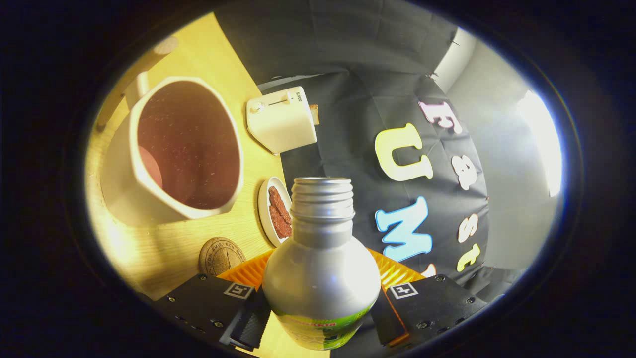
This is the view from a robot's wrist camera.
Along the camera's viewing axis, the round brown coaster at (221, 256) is 123 millimeters out.
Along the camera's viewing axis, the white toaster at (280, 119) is 325 millimeters out.
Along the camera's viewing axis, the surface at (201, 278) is 58 millimeters out.
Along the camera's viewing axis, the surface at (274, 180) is 358 millimeters out.
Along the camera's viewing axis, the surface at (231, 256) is 137 millimeters out.
